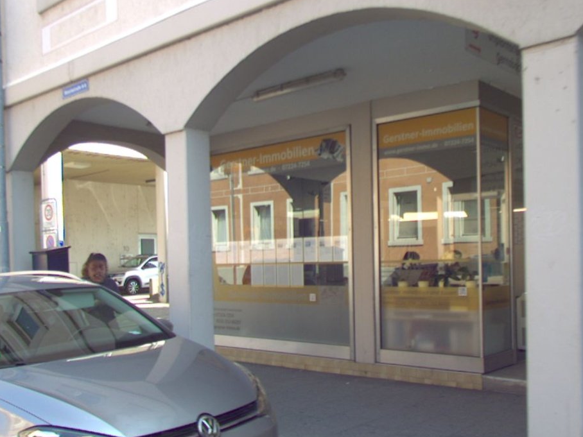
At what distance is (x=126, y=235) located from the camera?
26530 mm

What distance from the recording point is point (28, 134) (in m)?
7.53

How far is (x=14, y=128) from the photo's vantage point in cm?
767

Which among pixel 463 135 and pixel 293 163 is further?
pixel 293 163

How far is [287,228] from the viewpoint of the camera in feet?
36.4

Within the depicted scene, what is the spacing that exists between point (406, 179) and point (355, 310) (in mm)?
2597

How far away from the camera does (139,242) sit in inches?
1065

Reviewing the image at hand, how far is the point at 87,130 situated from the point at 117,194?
18.2 meters

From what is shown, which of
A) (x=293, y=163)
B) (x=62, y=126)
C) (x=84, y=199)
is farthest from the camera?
(x=84, y=199)

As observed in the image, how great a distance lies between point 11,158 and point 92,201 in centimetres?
1816

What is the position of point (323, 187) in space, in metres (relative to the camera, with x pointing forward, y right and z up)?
(12.47, 0.62, 0.57)

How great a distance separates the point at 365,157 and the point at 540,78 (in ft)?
14.3

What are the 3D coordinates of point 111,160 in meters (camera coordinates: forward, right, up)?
(20.16, -5.70, 1.77)

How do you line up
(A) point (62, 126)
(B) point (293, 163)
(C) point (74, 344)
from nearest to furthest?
1. (C) point (74, 344)
2. (A) point (62, 126)
3. (B) point (293, 163)

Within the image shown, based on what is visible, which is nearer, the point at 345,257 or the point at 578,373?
the point at 578,373

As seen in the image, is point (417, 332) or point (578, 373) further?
point (417, 332)

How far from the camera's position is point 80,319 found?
17.4 feet

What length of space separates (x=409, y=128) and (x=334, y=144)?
110 centimetres

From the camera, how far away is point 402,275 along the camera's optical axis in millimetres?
7942

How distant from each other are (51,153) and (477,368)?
5.82m

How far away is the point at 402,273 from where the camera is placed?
7945 millimetres

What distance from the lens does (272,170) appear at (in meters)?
9.10

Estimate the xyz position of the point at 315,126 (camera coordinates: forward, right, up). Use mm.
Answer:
(8595, 310, 1167)
